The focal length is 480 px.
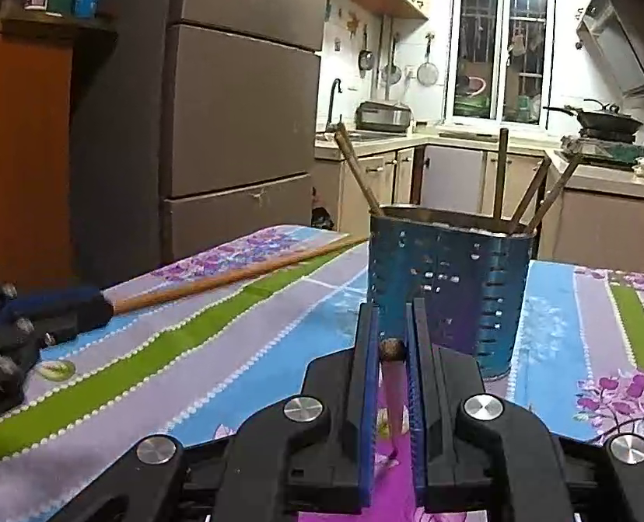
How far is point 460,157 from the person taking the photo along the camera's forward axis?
293.6cm

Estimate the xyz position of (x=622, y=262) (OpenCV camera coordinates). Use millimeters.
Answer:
(1025, 35, 1422)

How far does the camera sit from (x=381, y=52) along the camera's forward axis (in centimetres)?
327.1

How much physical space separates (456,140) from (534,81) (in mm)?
870

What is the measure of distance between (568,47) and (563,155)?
1.359m

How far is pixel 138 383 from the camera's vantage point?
388 millimetres

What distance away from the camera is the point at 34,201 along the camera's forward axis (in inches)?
34.38

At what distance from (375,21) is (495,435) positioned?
3538 mm

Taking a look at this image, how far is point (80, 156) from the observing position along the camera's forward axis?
3.465 feet

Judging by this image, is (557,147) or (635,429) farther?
(557,147)

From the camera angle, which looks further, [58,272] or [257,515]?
[58,272]

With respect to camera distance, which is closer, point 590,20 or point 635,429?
point 635,429

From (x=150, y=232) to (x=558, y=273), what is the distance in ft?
2.608

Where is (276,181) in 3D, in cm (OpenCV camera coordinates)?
(-11.9, -20.2, 122.2)

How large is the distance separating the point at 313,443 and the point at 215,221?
0.996 meters

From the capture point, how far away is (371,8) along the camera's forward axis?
291.8 centimetres

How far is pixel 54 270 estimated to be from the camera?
959mm

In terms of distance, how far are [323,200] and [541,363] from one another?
145.3 centimetres

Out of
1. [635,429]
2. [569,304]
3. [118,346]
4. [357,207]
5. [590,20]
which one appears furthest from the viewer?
[590,20]

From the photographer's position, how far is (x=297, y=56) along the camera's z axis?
1.170 metres

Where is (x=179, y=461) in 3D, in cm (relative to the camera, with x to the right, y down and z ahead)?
(-2.6, 3.6, 7.7)

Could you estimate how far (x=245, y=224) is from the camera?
113.7 centimetres

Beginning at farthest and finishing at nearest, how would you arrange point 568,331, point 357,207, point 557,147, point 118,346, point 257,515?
point 557,147, point 357,207, point 568,331, point 118,346, point 257,515
